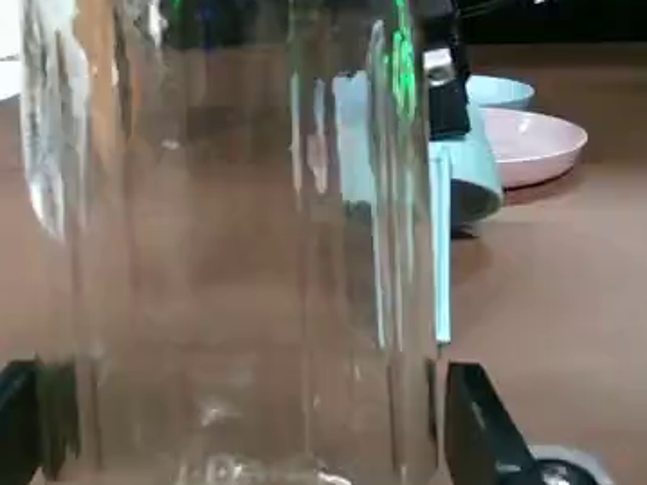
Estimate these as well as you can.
The vertical component of the jar seen at (240, 172)'s offset from the gripper axis, in the wrist image, is 5 centimetres up.
The depth of the jar seen at (240, 172) is 11 centimetres.
